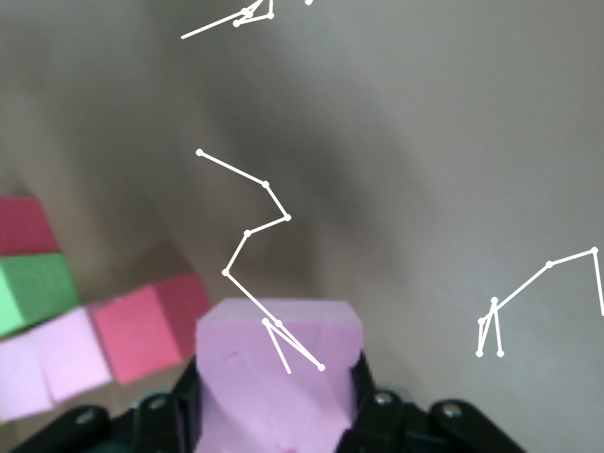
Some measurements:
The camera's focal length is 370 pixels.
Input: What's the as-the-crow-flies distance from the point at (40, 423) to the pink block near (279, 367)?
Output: About 15.1 inches apart.
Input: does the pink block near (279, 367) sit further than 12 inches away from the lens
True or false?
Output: False
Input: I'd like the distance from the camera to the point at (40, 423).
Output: 14.5 inches from the camera.
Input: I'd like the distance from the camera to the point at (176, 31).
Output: Somewhere near 12.5 inches.
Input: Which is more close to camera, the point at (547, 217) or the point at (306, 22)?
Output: The point at (547, 217), by the look of it.
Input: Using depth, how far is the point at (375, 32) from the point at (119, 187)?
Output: 10.2 inches or so.
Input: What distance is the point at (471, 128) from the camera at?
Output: The point at (471, 128) sits about 10.2 inches away.
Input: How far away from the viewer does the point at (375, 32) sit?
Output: That's 10.9 inches.
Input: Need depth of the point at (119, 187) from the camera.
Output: Approximately 13.3 inches.
